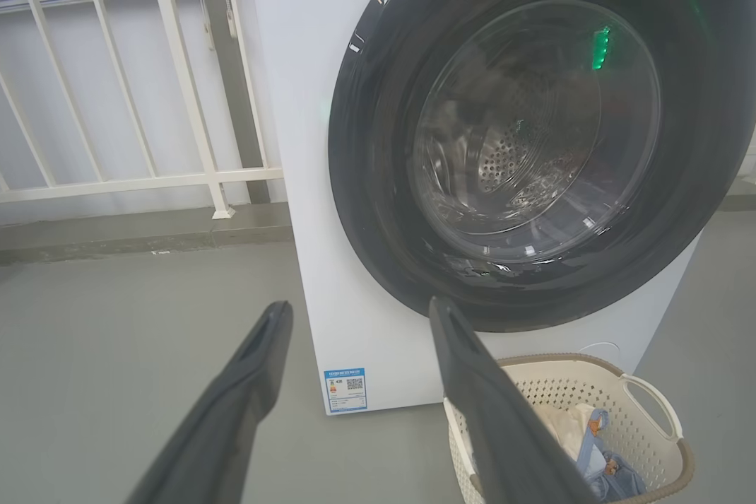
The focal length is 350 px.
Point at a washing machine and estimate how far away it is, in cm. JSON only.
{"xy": [514, 135], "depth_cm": 44.5}
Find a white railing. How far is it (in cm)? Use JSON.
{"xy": [212, 177], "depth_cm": 106.1}
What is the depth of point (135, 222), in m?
1.103
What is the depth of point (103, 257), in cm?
106.1
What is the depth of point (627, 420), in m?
0.484
